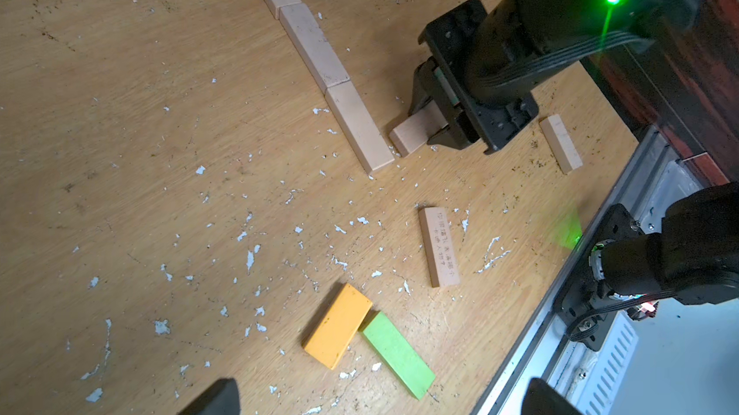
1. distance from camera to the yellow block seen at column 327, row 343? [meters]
~0.234 m
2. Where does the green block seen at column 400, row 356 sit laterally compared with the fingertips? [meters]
right 0.023 m
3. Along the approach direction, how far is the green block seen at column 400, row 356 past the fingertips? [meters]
~0.117 m
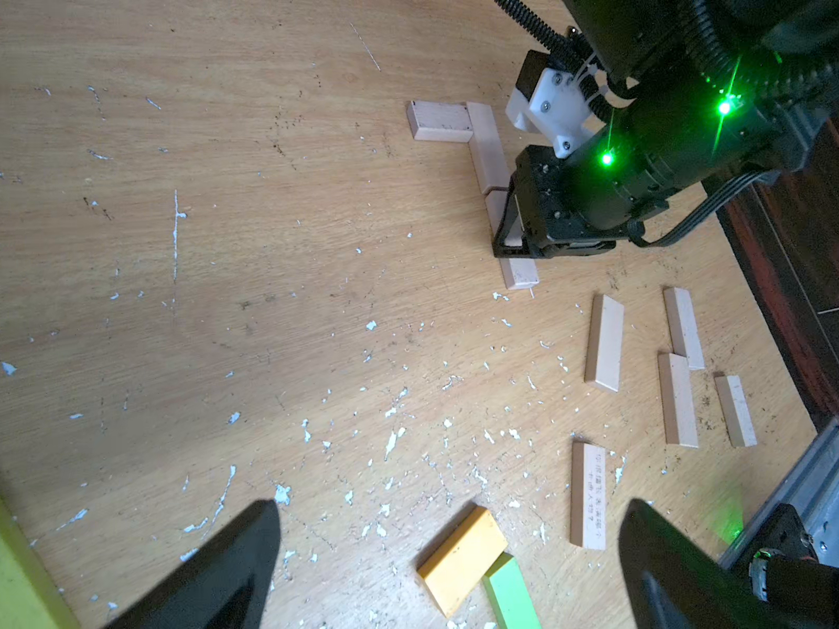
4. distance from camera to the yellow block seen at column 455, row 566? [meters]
~0.234 m
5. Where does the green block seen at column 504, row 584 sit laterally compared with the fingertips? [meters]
right 0.044 m
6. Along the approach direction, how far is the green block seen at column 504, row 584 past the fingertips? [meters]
~0.079 m
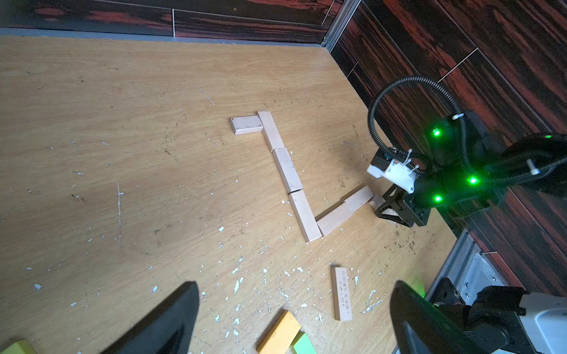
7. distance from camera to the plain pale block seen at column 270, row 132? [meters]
~0.418 m
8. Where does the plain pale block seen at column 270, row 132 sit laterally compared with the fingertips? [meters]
left 0.041 m
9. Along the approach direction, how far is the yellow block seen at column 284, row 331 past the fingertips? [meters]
~0.094 m
